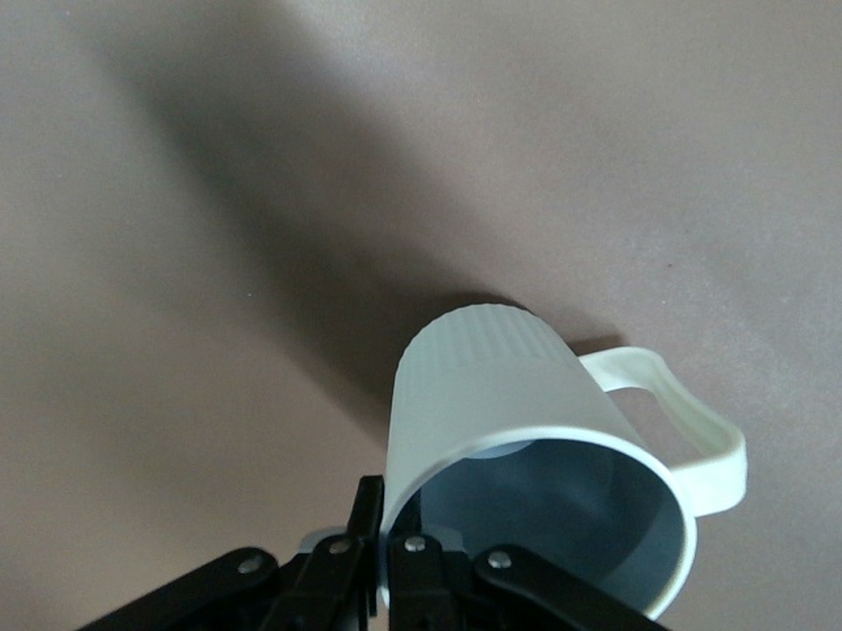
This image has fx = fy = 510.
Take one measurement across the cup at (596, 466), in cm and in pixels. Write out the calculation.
Actual size ≈ 12.9 cm
Edges: (392, 408), (733, 505)
Size in the image = √((733 - 392)² + (505 - 408)²) = 355 px
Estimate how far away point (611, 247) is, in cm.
21.2
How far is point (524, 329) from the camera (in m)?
0.186
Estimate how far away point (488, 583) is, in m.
0.104
